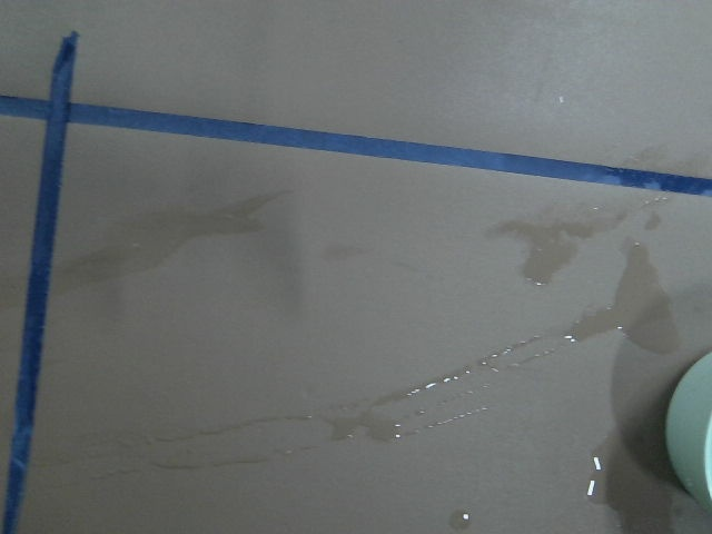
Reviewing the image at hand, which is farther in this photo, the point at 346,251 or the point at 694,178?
the point at 694,178

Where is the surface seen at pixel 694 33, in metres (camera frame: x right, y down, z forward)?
(0.199, -0.139, 0.302)

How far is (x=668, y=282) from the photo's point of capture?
300 millimetres

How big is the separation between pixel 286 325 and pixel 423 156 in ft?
0.389

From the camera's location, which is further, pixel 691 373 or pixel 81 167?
pixel 691 373

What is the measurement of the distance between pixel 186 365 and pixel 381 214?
0.429 feet

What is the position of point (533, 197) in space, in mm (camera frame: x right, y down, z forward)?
(100, -41, 292)

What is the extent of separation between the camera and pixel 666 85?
11.82 inches

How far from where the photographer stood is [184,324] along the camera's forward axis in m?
0.271

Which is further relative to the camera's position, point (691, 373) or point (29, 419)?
point (691, 373)

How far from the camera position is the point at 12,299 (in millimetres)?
262

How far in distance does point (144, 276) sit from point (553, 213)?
8.89 inches

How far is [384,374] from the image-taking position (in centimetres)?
28.2

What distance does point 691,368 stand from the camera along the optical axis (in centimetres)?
29.3

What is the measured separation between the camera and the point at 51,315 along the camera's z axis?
0.865ft

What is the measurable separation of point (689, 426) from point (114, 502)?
302mm

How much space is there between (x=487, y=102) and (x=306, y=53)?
10.3 centimetres

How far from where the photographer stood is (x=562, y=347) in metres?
0.293

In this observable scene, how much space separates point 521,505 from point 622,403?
8.2cm

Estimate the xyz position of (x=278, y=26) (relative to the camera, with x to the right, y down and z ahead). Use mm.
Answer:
(-42, -130, 277)

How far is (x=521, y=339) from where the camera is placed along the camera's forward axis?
291 mm
